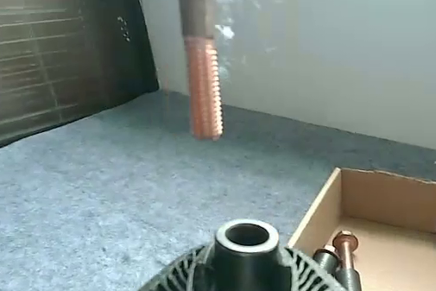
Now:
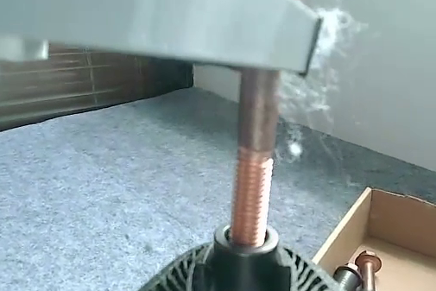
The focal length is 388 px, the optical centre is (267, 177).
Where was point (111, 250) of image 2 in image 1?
[89, 265]
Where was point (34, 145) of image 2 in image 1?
[1, 170]
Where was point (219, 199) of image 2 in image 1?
[194, 199]
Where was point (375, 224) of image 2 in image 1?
[348, 204]
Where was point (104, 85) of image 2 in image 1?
[67, 99]
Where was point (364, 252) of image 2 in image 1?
[340, 232]
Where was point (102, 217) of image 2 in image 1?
[77, 233]
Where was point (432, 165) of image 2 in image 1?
[402, 137]
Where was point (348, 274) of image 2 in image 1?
[326, 256]
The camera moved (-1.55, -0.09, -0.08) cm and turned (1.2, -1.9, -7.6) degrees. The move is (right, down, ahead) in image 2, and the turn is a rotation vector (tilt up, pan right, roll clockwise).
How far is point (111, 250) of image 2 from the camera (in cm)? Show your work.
Same point in image 1: (89, 265)
Lens distortion: small
Without the rotation = (89, 265) rotated by (-1.2, 1.9, 7.6) degrees = (93, 249)
Parallax in x = 93 - 111 = -18 px
Pixels from centre = 93 - 267 = -174 px
Depth = (focal length × move right - pixels from centre × move ahead) / parallax = (388 × (-1.55) - (-174) × (-0.08)) / (-18) = (-601.4 - 13.92) / (-18) = -615.32 / (-18) = 34.2 cm
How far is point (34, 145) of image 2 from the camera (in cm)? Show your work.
Same point in image 1: (1, 170)
Lens distortion: small
Without the rotation = (1, 170) rotated by (-1.2, 1.9, 7.6) degrees = (22, 145)
Parallax in x = 22 - 34 = -12 px
Pixels from centre = 22 - 267 = -245 px
Depth = (focal length × move right - pixels from centre × move ahead) / parallax = (388 × (-1.55) - (-245) × (-0.08)) / (-12) = (-601.4 - 19.6) / (-12) = -621 / (-12) = 51.8 cm
